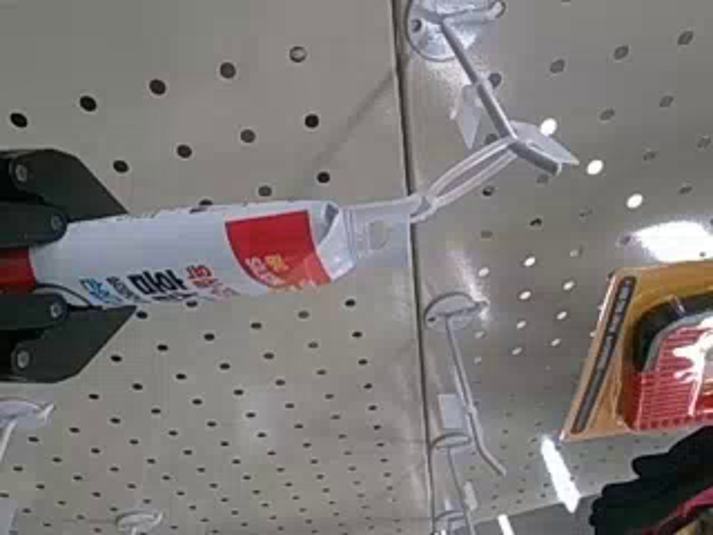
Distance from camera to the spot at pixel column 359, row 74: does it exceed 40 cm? nope
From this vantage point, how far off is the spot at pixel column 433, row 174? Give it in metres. It's 0.242 m away.
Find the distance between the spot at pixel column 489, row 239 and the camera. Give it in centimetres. I'd say 27.7 cm.
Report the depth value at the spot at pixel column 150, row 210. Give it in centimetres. Approximately 22.4 cm.
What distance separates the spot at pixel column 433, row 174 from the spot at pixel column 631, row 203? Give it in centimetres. Straight line: 12.3 cm.
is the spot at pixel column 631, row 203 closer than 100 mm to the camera nope
